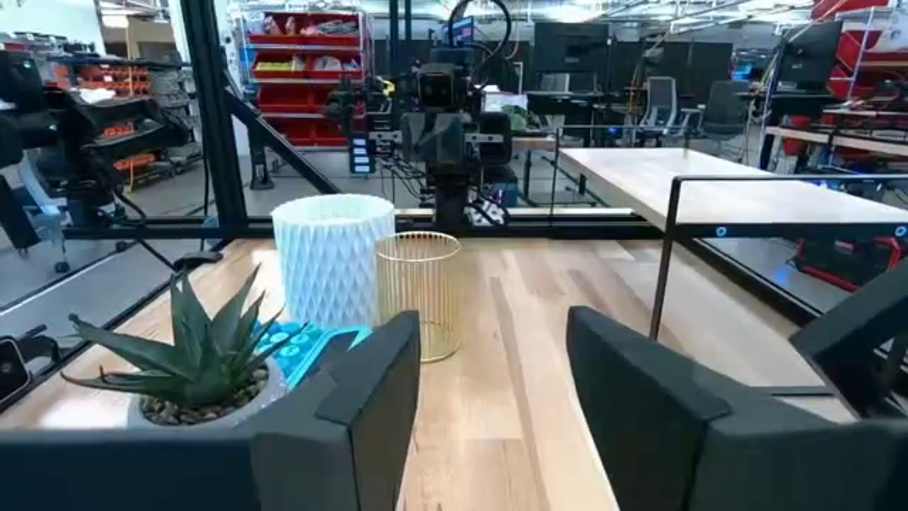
the spiky plant located at 193,374 ahead of fingertips along the gripper's pointing direction:
12 cm
wrist-cam TCP alignment to the spiky plant located at 193,374:
16 cm left / 10 cm down
